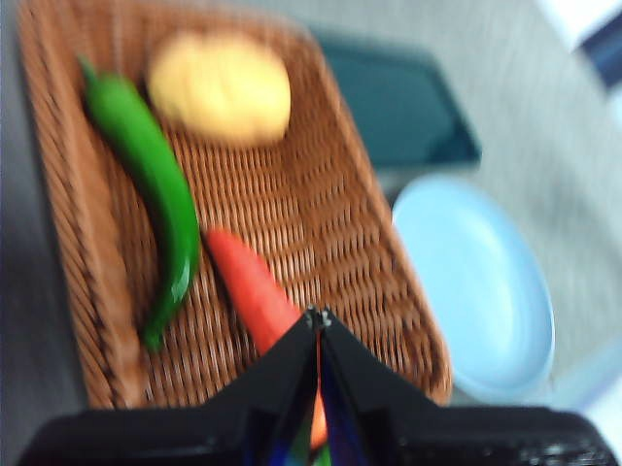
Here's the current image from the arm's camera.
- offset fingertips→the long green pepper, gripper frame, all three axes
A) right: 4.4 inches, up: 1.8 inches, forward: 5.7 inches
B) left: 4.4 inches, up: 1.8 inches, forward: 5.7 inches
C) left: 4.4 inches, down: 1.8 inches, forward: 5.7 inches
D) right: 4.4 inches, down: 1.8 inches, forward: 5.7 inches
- B) left: 4.4 inches, up: 1.8 inches, forward: 5.7 inches
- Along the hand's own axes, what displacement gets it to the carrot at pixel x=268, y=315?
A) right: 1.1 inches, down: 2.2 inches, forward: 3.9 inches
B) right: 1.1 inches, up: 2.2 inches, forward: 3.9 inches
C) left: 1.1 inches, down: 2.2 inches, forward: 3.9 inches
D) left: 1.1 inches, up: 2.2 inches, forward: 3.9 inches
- C) left: 1.1 inches, down: 2.2 inches, forward: 3.9 inches
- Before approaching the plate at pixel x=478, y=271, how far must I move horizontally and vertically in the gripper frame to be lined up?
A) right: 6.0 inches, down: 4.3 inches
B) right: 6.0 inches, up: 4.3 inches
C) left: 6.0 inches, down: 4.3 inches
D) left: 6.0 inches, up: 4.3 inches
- A) right: 6.0 inches, down: 4.3 inches
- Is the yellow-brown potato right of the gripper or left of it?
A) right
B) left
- B) left
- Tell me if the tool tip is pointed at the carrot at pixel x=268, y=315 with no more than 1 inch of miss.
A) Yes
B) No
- B) No
